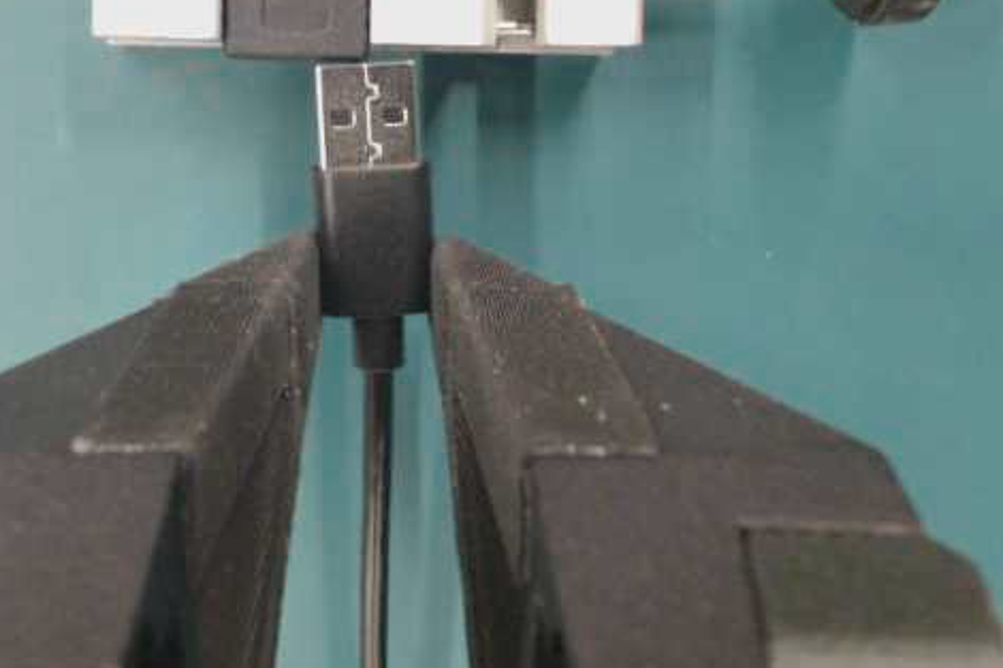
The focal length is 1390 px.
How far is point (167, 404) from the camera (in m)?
0.095
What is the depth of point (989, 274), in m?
0.184
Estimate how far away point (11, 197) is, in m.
0.174
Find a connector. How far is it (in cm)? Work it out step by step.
Position in the image: (374, 199)
Edge pixels: (317, 218), (431, 215)
Span in pixels = sqrt((431 - 317)**2 + (218 - 215)**2) = 114 px
Actual span ~ 1.3 cm
Distance = focal length * actual span / span in pixels = 1390 * 1.3 / 114 = 15.9 cm
